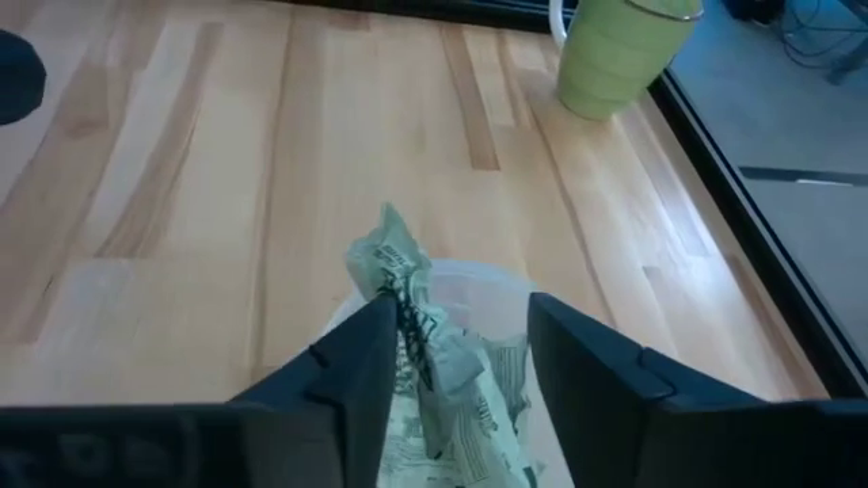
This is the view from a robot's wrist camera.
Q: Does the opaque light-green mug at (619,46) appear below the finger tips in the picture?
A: no
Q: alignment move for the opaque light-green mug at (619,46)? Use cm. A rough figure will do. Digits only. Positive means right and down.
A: [13, -8]
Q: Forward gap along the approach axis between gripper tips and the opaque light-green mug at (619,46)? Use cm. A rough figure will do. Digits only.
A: 27
